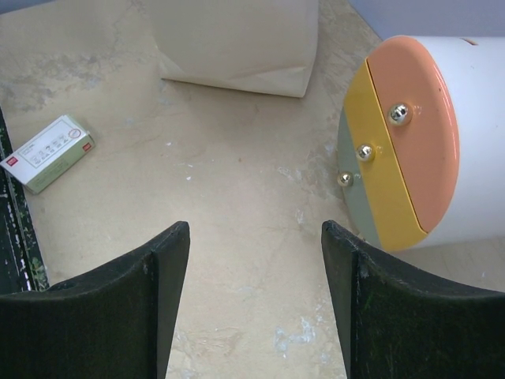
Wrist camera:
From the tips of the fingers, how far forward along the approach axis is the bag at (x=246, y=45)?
Roughly 37.0 cm.

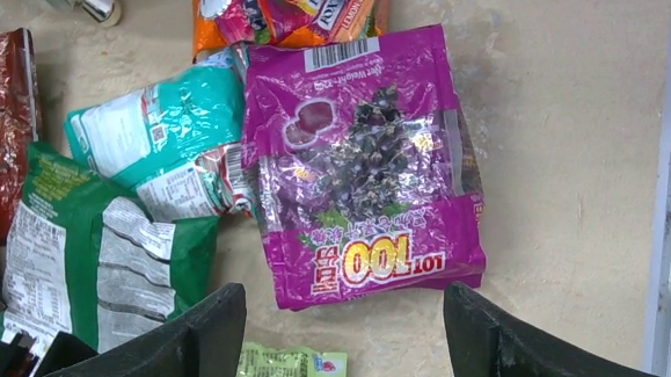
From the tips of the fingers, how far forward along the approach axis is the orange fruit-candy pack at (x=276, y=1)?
Roughly 23.7 cm.

